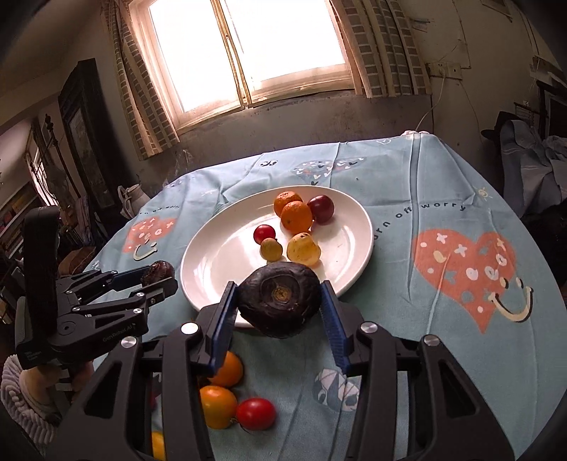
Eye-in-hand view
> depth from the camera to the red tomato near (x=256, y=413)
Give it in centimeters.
The depth is 12 cm.
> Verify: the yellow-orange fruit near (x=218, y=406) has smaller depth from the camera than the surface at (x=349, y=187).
Yes
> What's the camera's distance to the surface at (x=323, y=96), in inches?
It's 34 in away.
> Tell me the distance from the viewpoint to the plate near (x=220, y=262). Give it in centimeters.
Around 30 cm.
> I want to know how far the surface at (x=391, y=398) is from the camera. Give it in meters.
Maybe 0.04 m.
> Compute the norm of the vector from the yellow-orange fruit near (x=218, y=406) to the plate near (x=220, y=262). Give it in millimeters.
Estimated: 203 mm.
